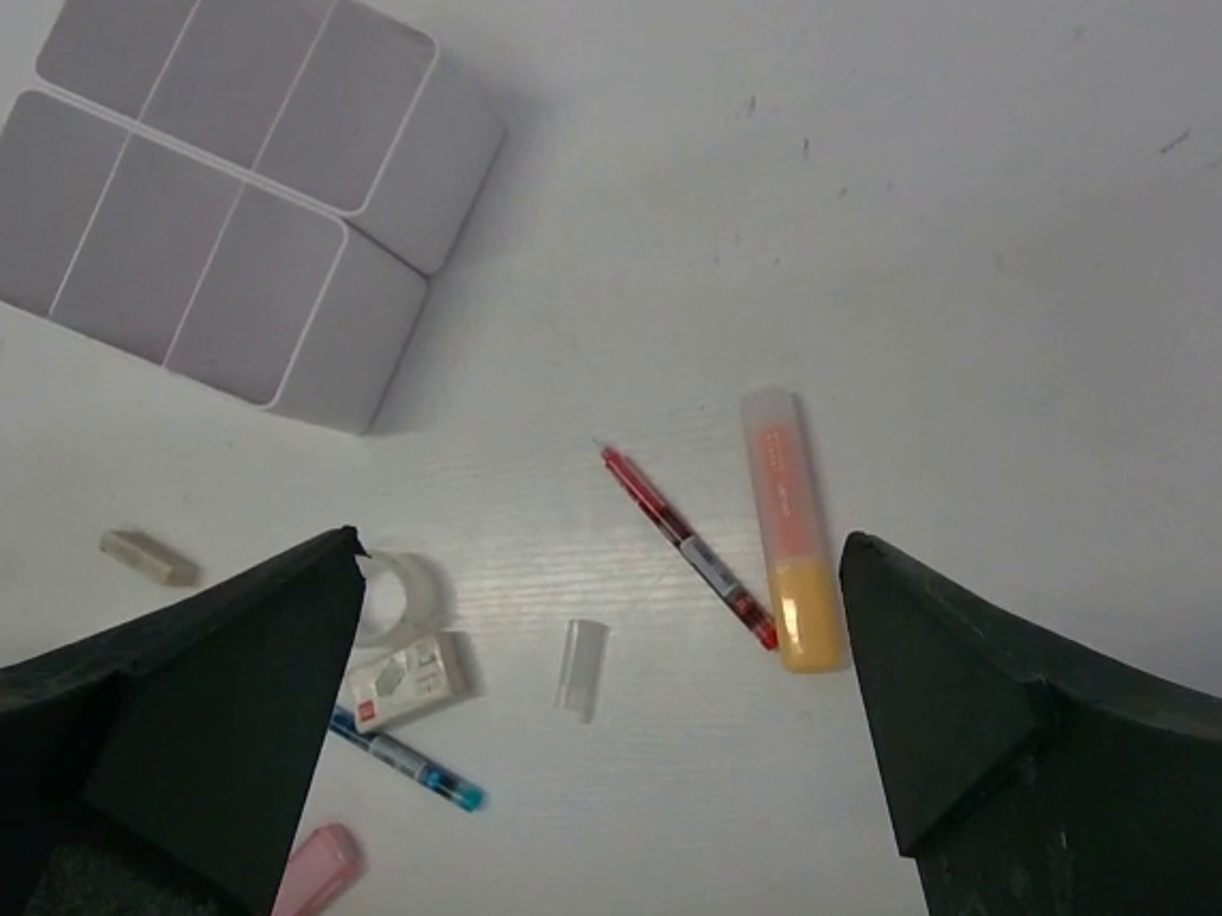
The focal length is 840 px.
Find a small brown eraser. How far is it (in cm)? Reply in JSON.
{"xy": [133, 548], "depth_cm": 45.0}
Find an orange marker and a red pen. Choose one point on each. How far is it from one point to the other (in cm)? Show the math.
Orange marker: pixel (805, 591), depth ≈ 33.6 cm
Red pen: pixel (670, 525), depth ≈ 36.8 cm
Offset in the image plane ≈ 5.7 cm
Depth offset = 36.8 - 33.6 = 3.2 cm
Total distance = √(offset in the image plane² + depth offset²) = √(5.7² + 3.2²) = 6.5 cm
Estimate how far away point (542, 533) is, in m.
0.394
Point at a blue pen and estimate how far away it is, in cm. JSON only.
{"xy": [386, 750], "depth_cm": 39.2}
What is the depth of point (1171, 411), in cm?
31.9
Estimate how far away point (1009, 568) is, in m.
0.328
